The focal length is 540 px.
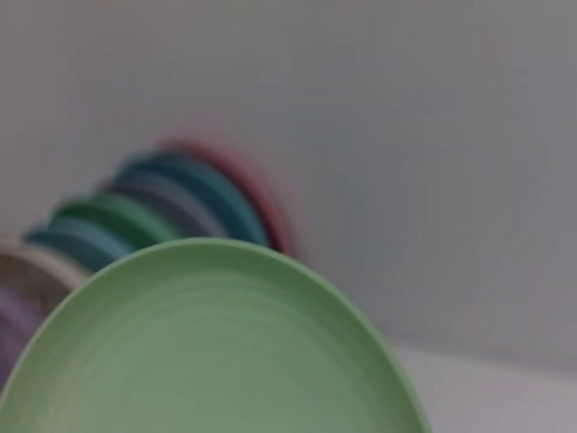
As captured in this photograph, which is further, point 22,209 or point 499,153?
point 22,209

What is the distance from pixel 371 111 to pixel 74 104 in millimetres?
281

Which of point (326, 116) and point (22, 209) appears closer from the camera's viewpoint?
point (326, 116)

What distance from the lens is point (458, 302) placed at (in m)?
0.461

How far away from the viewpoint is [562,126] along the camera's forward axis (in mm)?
360

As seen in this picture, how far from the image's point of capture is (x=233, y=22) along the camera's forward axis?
0.415 meters

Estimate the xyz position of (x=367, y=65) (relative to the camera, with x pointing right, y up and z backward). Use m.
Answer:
(0.052, 0.108, -0.389)

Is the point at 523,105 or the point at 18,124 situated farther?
the point at 18,124

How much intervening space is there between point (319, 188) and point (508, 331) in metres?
0.195

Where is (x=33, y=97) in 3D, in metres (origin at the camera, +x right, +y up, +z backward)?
(-0.245, 0.113, -0.519)

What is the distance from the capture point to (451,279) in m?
0.452

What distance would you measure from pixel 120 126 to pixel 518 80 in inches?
13.34

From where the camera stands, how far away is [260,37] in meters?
0.414

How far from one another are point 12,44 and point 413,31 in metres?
0.361

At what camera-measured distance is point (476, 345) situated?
1.536 ft

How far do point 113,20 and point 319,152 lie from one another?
20.1cm

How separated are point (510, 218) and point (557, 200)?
3.4 cm

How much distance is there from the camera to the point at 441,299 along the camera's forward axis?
46.6 centimetres

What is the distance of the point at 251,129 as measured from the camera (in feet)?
1.496

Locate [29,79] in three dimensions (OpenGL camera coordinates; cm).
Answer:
(-24.5, 12.8, -51.0)

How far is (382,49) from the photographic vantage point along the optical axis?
37.6cm
